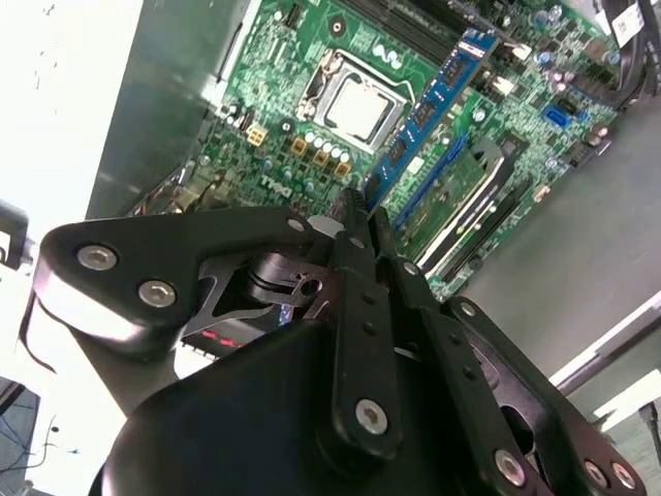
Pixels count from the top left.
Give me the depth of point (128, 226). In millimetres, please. 84 millimetres
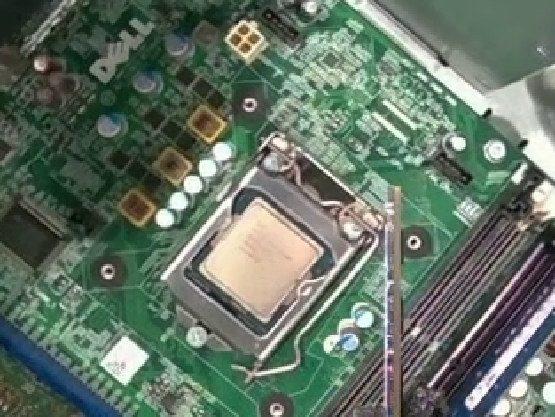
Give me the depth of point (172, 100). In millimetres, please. 248 millimetres
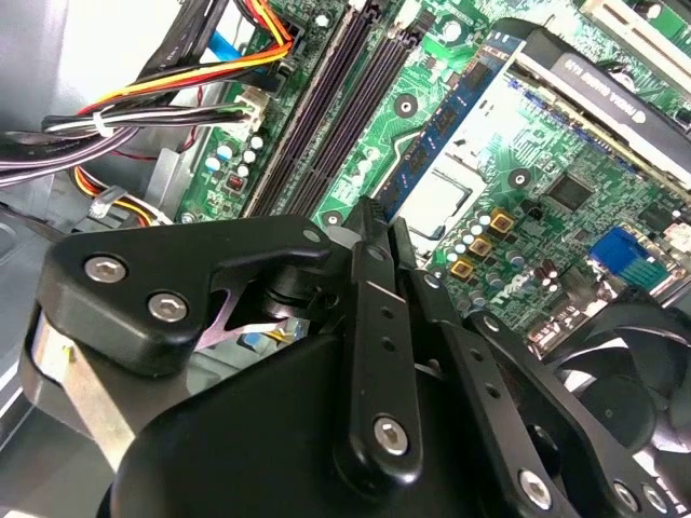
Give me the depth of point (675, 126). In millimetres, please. 147 millimetres
